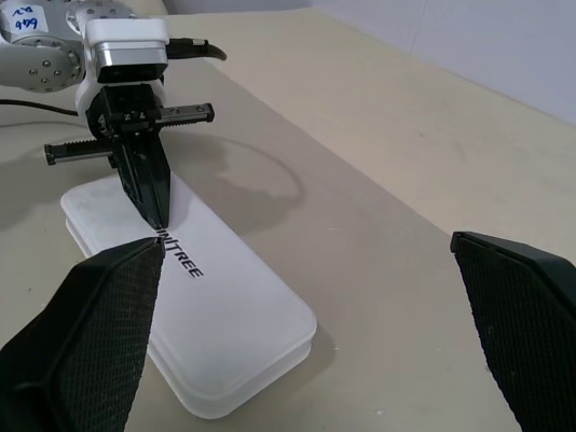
Input: Which has the larger distance to the camera, the point at 425,46 or the point at 68,37?
Output: point at 425,46
Input: the depth at the point at 127,321, in inches? Just the number.
Output: 3.1
Input: Which of these is closer to the viewer: the point at 297,121 or the point at 146,303?
Output: point at 146,303
Input: Please tell me the depth of the point at 474,114 as seen from the camera. Measure in inches. Just the number.
Output: 23.0
Input: Tell me the distance from the camera to the point at 252,381. Measure in inches. Just the number.
Output: 8.9
Input: need distance the point at 474,114 to the point at 252,381
Measure in inches. Just the number.
Output: 19.9
